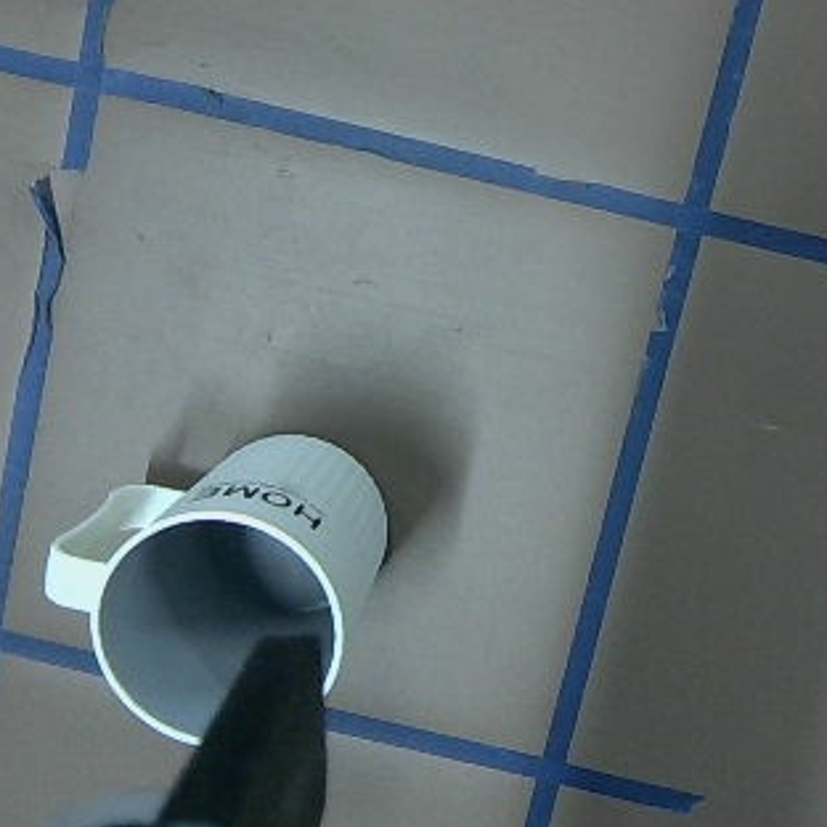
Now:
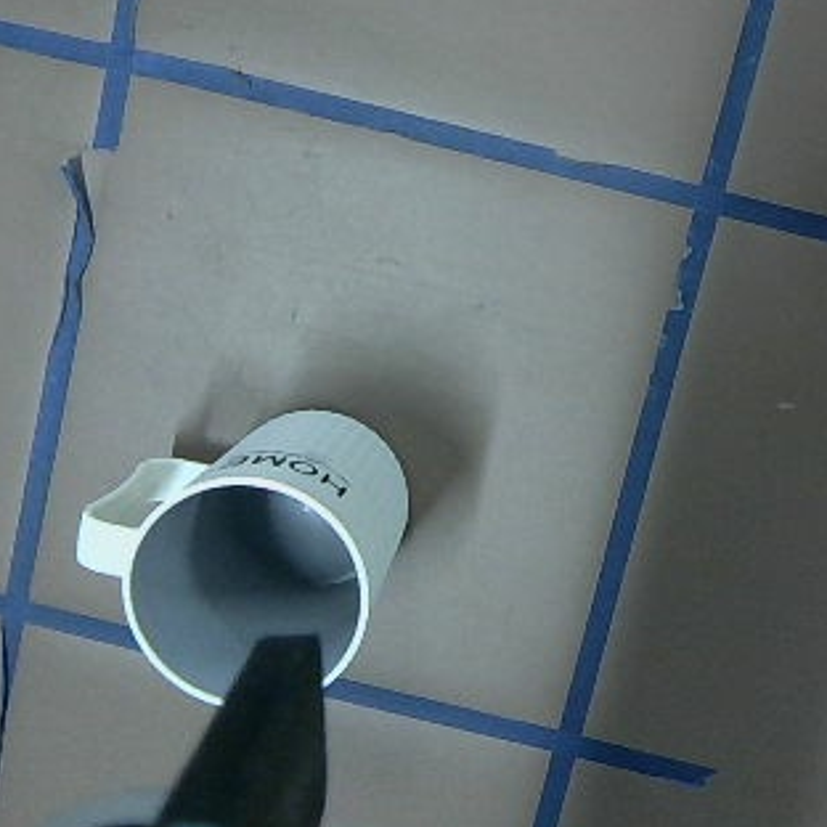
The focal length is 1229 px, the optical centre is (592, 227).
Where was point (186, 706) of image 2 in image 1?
[161, 744]
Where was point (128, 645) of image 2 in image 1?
[101, 679]
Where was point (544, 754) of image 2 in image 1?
[527, 781]
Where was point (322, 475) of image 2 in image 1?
[295, 507]
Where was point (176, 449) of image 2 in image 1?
[150, 474]
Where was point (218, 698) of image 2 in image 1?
[197, 727]
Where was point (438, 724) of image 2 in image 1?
[420, 752]
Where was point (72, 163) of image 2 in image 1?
[40, 184]
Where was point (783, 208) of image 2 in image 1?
[768, 226]
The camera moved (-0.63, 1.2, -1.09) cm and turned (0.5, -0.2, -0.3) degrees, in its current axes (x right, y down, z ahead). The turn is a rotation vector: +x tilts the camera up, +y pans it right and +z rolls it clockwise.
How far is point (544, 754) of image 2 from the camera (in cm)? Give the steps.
Same point in image 1: (527, 781)
Lens distortion: small
Corrected for the turn = (527, 781) rotated by (-0.5, 0.2, 0.3) degrees = (528, 794)
Parallax in y = 794 - 754 = 40 px
Pixels from centre = 794 - 227 = 567 px
Depth = (focal length * move down - pixels from centre * move ahead) / parallax = (1229 * 1.2 - 567 * (-1.09)) / 40 = (1474.8 - (-618.03)) / 40 = 2092.83 / 40 = 52.3 cm
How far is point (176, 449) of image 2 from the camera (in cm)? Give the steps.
Same point in image 1: (150, 474)
Lens distortion: small
Corrected for the turn = (150, 474) rotated by (-0.5, 0.2, 0.3) degrees = (153, 483)
Parallax in y = 483 - 449 = 34 px
Pixels from centre = 483 - 227 = 256 px
Depth = (focal length * move down - pixels from centre * move ahead) / parallax = (1229 * 1.2 - 256 * (-1.09)) / 34 = (1474.8 - (-279.04)) / 34 = 1753.84 / 34 = 51.6 cm
